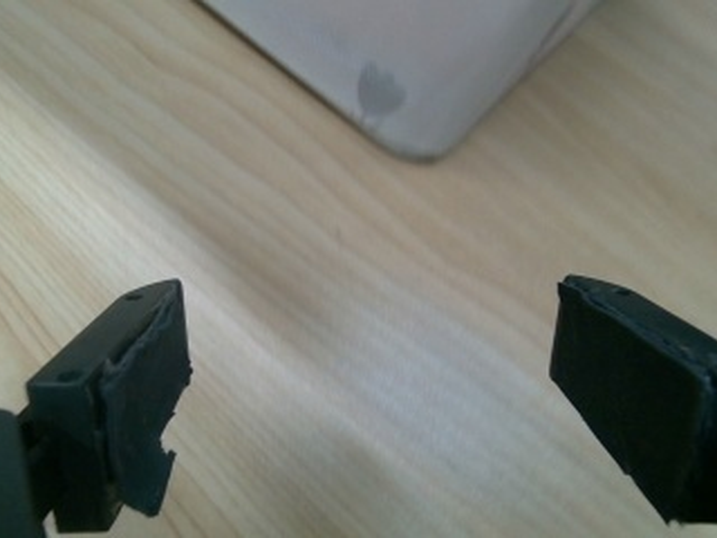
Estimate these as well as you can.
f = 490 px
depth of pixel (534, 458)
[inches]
The depth is 6.0 inches.
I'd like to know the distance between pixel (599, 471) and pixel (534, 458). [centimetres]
Somewhere around 2.2 centimetres.
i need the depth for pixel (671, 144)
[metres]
0.246 metres from the camera.
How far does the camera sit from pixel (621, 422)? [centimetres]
7.8 centimetres from the camera.
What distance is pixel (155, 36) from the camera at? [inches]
Around 7.3 inches.
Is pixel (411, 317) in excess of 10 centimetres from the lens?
yes
